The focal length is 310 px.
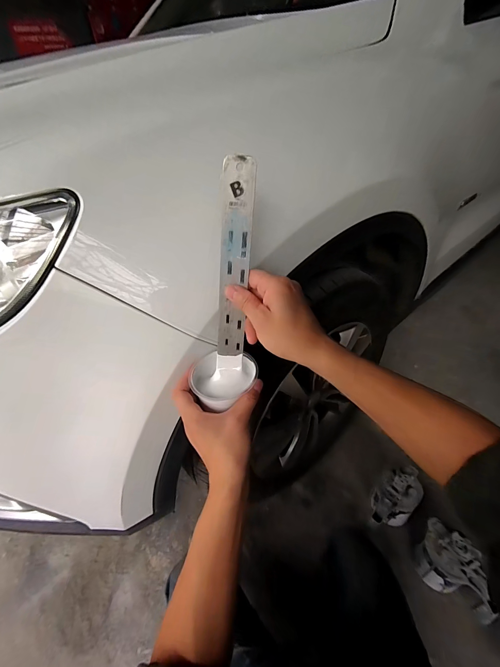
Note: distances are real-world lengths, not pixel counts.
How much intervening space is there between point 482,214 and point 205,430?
114.8 centimetres

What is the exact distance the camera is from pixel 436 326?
1548mm

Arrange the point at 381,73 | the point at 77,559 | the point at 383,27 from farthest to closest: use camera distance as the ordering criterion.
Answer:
1. the point at 77,559
2. the point at 381,73
3. the point at 383,27

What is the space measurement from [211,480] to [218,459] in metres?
0.03

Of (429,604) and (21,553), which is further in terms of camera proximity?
(21,553)

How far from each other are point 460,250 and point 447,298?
573 millimetres

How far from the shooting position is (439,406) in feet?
0.94

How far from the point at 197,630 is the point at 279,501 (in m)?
0.72

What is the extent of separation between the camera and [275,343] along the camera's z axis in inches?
12.18

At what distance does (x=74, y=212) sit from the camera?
0.33 metres

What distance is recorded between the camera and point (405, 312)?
39.95 inches

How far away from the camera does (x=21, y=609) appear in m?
0.80

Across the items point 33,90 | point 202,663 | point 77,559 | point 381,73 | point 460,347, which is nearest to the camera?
point 202,663

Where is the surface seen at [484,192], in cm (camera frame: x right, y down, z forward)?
(72.1, -43.3, 94.8)

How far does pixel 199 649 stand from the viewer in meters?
0.29

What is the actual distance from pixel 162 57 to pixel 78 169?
8.15 inches

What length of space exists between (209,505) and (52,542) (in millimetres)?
937

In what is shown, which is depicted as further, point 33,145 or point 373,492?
point 373,492

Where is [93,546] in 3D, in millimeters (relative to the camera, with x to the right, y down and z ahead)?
(-455, 618, 895)

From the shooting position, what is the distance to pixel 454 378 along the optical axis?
4.470 feet

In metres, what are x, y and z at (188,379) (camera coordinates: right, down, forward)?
(-0.075, 0.056, 0.380)

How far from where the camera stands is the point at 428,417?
28.8cm
